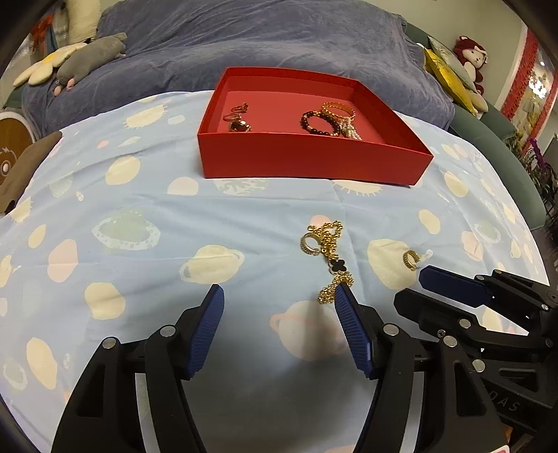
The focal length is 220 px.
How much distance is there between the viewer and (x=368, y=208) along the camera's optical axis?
195 mm

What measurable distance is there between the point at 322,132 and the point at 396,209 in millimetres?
133

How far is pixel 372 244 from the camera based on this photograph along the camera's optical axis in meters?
0.171

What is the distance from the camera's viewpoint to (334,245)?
0.541 feet

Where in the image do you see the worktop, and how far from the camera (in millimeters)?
[146,209], 160 millimeters

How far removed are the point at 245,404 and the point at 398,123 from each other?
336mm

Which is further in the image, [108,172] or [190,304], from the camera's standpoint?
[108,172]

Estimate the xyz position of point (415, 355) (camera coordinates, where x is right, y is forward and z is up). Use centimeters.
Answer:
(5.3, 6.2, -4.7)

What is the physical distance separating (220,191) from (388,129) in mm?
248

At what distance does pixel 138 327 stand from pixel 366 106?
0.415 metres

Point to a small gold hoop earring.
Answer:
(411, 259)

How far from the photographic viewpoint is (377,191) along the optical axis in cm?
21.1

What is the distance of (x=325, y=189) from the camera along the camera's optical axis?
200 millimetres

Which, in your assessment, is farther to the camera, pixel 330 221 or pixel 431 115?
pixel 431 115

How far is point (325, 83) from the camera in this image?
1.032ft

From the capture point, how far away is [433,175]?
255mm

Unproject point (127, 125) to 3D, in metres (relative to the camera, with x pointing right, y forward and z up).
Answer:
(-0.229, 0.233, 0.163)

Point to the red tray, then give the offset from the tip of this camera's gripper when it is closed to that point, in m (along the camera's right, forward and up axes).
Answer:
[314,160], offset (0.031, 0.055, 0.101)

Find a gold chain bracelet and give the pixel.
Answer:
(327, 258)

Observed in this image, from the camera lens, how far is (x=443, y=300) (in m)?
0.148

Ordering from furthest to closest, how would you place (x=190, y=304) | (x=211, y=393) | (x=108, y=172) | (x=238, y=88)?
(x=238, y=88)
(x=108, y=172)
(x=190, y=304)
(x=211, y=393)
